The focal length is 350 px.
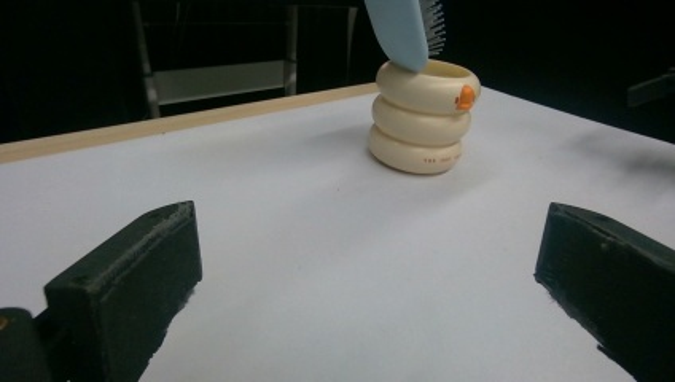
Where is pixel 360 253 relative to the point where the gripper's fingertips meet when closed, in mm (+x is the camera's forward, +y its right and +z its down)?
(141, 7, 39)

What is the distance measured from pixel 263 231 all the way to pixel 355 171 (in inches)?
5.14

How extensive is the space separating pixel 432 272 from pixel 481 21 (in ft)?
4.643

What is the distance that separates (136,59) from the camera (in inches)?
54.98

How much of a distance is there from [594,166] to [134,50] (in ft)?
5.163

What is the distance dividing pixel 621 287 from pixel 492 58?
1.505m

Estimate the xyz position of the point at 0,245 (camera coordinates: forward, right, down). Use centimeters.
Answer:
(22.5, -22.1, 3.6)

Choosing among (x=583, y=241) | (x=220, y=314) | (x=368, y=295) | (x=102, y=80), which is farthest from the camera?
(x=102, y=80)

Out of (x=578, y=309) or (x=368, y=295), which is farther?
(x=368, y=295)

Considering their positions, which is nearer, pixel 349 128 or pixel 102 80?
pixel 349 128

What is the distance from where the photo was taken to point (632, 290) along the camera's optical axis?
6.7 centimetres

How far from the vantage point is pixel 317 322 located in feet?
0.661

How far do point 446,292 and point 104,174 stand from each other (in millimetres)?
304

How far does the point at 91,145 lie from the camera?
348 millimetres

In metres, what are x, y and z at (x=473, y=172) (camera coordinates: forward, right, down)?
(0.381, 0.150, -0.020)

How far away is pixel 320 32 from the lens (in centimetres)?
215.6

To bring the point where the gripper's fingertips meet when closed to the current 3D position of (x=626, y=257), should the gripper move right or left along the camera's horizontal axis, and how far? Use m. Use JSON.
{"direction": "right", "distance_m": 0.048}

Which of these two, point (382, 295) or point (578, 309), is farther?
point (382, 295)

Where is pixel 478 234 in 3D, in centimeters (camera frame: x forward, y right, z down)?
(28.7, 11.7, 3.6)

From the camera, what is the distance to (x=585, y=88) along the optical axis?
1149mm

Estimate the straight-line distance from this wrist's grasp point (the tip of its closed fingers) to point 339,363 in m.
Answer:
0.108

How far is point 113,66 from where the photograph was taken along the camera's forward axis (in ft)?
3.855

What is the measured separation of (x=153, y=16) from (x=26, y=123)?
0.636 metres

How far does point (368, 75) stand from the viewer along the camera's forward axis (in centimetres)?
176.3

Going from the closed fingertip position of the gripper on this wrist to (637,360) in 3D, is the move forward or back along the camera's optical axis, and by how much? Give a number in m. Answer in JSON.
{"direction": "back", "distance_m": 0.047}

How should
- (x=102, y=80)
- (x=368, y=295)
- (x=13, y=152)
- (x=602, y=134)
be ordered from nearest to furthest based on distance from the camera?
(x=368, y=295)
(x=13, y=152)
(x=602, y=134)
(x=102, y=80)

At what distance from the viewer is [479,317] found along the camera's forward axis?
216mm
